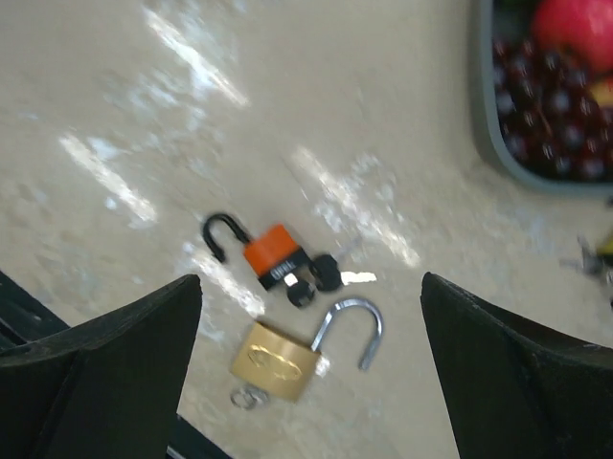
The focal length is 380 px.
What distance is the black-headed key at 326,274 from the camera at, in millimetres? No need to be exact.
326 millimeters

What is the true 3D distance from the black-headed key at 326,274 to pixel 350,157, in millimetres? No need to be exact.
105 millimeters

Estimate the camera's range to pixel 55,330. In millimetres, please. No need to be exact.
331 millimeters

